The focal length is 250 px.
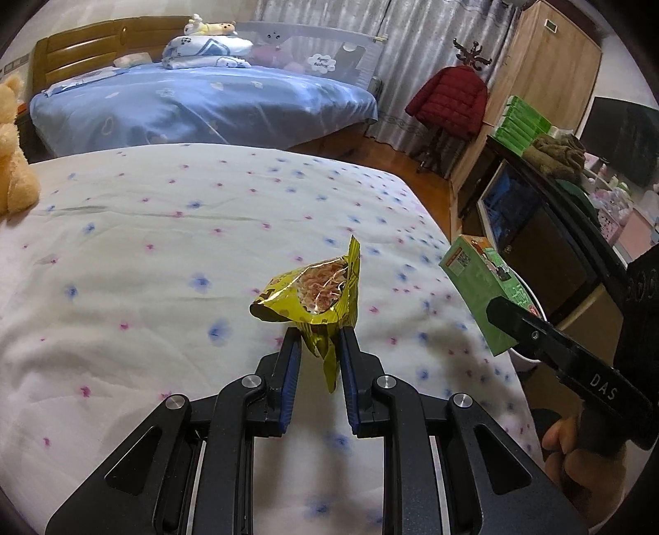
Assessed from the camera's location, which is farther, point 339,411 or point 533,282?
point 533,282

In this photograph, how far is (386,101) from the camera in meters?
2.032

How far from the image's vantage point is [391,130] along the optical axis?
2.220 meters

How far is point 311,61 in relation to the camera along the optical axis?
1.505m

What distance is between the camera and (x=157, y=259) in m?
0.171

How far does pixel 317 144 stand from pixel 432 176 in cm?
151.4

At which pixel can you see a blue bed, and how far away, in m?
(197, 102), 0.417 m

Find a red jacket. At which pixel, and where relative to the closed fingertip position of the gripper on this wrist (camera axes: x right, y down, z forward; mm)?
(449, 99), offset (1095, -1458, 1413)

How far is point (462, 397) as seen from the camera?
0.065 m

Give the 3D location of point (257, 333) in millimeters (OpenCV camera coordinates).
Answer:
(-38, 40, 157)

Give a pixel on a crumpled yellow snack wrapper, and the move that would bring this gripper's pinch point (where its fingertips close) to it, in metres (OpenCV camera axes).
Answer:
(313, 294), offset (-0.001, -0.024, -0.017)

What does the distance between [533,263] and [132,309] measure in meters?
0.728

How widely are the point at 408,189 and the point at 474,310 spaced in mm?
282

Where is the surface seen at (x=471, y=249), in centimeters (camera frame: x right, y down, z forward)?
(10.5, -1.5, 14.9)

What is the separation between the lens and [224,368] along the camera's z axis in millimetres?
134

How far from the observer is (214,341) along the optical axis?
14.4 cm

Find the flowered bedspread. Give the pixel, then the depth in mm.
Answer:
(165,255), 176 mm

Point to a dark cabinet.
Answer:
[535,230]

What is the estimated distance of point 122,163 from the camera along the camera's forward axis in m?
0.245

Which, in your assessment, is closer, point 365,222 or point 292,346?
point 292,346

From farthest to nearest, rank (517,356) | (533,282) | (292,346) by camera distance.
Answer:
(533,282) > (517,356) > (292,346)

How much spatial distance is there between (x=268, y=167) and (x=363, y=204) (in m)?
0.130
